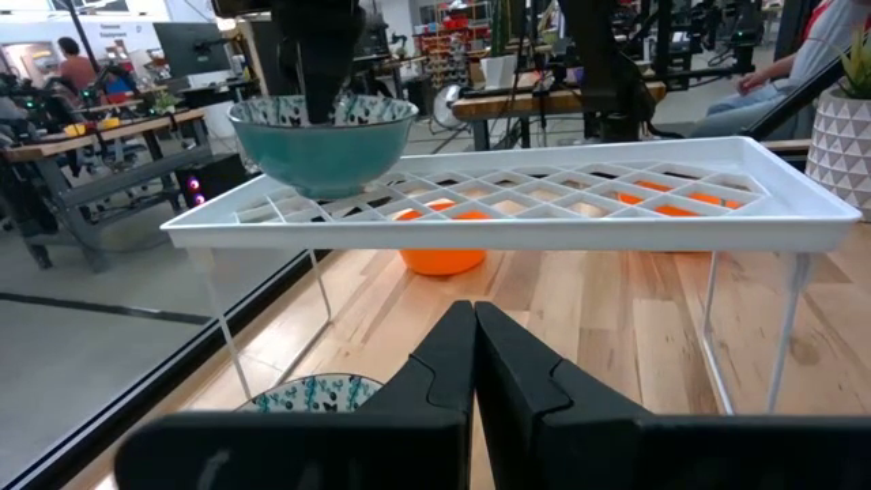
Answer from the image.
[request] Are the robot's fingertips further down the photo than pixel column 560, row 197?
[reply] Yes.
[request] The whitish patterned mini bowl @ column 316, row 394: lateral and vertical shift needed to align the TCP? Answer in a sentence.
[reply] Depth aside, aligning with the whitish patterned mini bowl @ column 316, row 394 needs a move of 8.9 cm to the left and 12.9 cm down.
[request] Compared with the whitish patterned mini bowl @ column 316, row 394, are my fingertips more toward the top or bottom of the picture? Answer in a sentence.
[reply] The fingertips are closer to the top edge than the whitish patterned mini bowl @ column 316, row 394.
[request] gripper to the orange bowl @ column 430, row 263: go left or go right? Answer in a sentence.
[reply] With the gripper as reference, the orange bowl @ column 430, row 263 sits to the left.
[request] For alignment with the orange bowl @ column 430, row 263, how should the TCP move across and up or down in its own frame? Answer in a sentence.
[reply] In gripper coordinates, pointing the fingers straight at the orange bowl @ column 430, row 263 calls for a shift of 2.0 cm to the left and 11.5 cm down.
